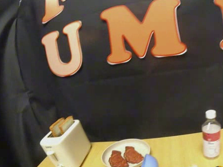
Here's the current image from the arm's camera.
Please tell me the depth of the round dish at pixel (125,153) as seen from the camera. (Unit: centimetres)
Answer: Close to 55.1 cm.
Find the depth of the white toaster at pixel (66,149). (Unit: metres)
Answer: Somewhere near 0.510 m.
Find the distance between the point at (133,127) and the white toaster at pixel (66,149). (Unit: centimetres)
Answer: My estimate is 37.4 cm.
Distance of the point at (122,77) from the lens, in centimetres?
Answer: Around 72.5 cm.
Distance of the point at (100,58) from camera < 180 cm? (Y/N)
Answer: Y
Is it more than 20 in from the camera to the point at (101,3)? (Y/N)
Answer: Y
